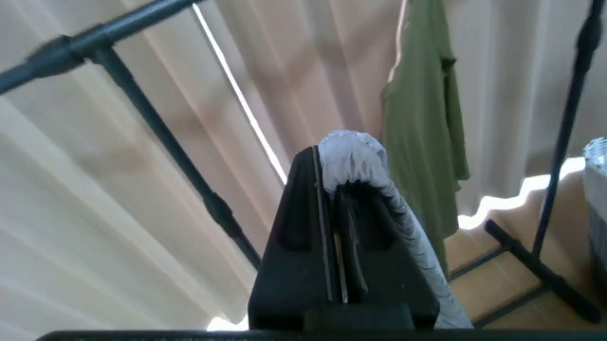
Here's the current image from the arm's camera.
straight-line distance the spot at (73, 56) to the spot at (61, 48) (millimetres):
12
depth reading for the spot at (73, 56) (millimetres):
322
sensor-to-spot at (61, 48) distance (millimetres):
316
